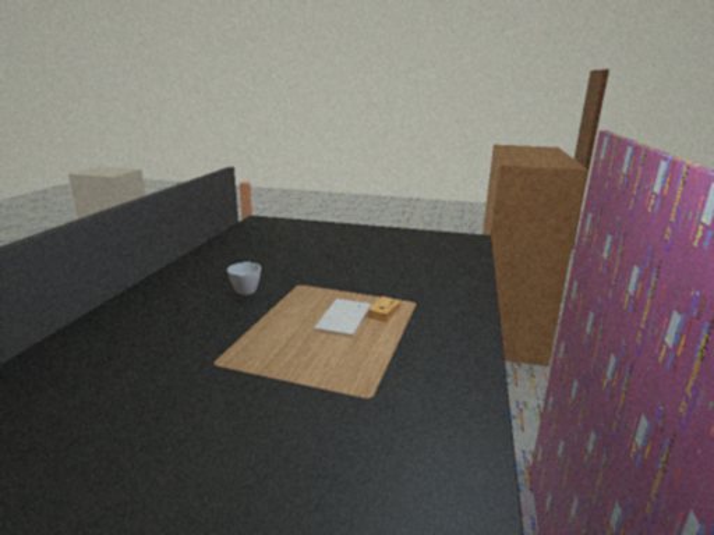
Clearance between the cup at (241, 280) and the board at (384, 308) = 9.5 inches
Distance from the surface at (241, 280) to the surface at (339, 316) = 8.6 inches
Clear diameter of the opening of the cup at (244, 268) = 2.5 inches
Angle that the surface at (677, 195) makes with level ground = 90°
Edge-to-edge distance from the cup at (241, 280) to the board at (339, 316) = 6.5 inches
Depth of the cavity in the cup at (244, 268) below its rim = 1.7 inches
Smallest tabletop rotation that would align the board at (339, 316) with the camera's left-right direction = 74°
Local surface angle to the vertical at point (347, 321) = 90°
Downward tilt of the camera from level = 22°
